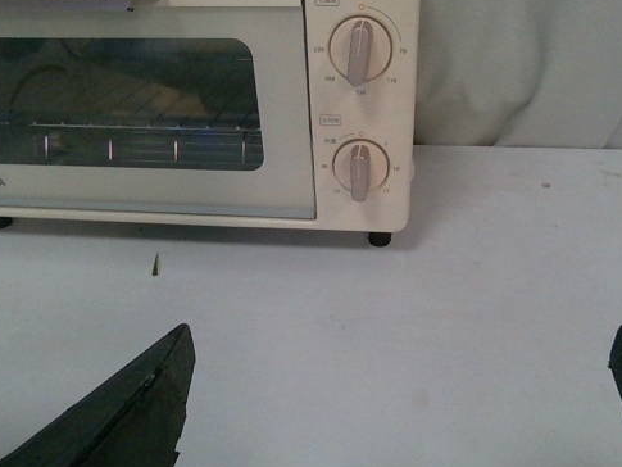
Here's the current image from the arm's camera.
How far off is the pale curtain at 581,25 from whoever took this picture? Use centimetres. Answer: In camera coordinates, the pale curtain at 581,25 has a depth of 43.8 centimeters.
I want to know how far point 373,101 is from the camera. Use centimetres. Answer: Along the camera's viewing axis, point 373,101 is 29.8 centimeters out.
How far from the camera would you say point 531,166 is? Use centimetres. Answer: The distance between the lens and point 531,166 is 49.1 centimeters.
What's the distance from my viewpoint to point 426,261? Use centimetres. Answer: Relative to the camera, point 426,261 sits at a depth of 36.8 centimeters.
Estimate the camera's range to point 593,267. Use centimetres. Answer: The distance between the lens and point 593,267 is 35.6 centimeters.
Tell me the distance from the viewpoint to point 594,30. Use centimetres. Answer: From where the picture was taken, point 594,30 is about 43.9 centimeters away.
